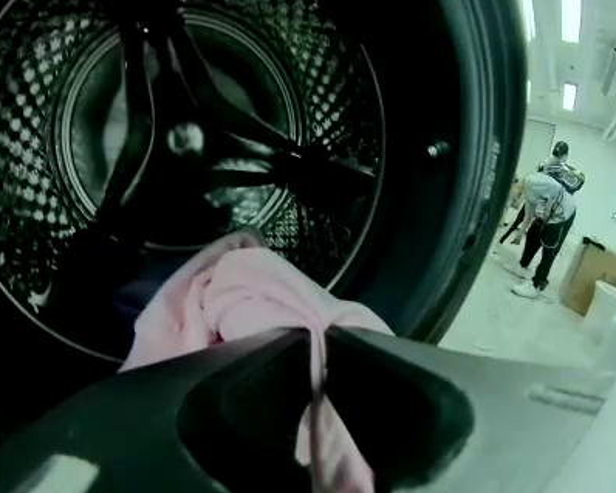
1. Estimate depth: pixel (324, 110). No need to be exact.
41cm
2. Could you work out the distance between pixel (485, 208) and the steel drum seen at (172, 121)? No need to be exact.
52cm
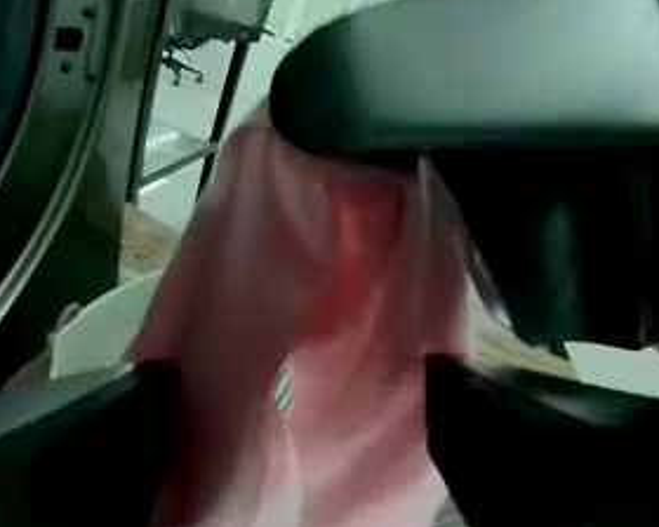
3. Estimate depth: pixel (121, 328). No need to be exact.
24cm
4. Could you work out the distance between pixel (121, 328) and pixel (253, 81)? No need to be exact.
317cm
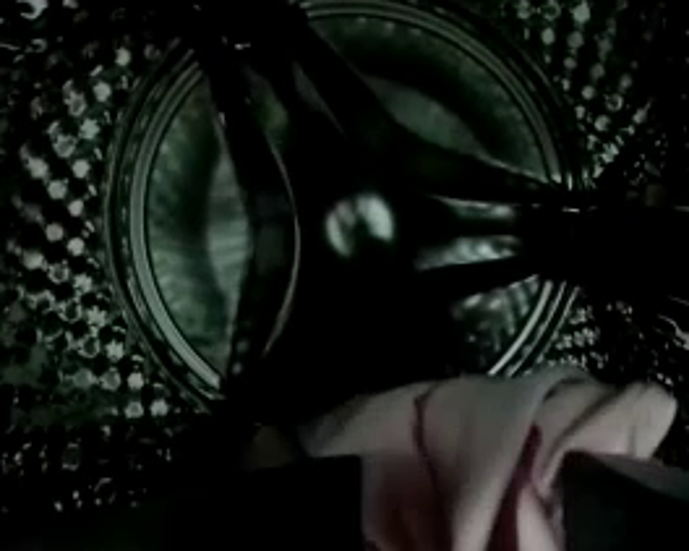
5. Estimate depth: the drum seen at (330, 110). No need to be exact.
39cm
6. Could you work out the distance between the drum seen at (330, 110) and pixel (345, 134)? No need to be exact.
3cm
